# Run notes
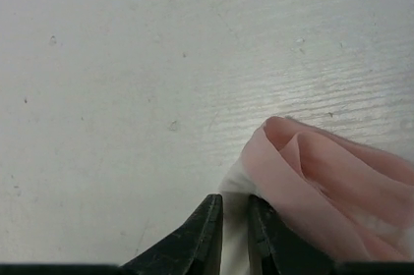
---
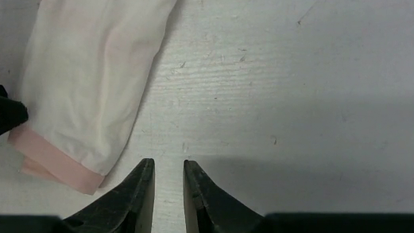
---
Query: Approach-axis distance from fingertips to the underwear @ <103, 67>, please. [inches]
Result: 3.2 inches
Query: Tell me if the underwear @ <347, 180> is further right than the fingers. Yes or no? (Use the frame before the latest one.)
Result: yes
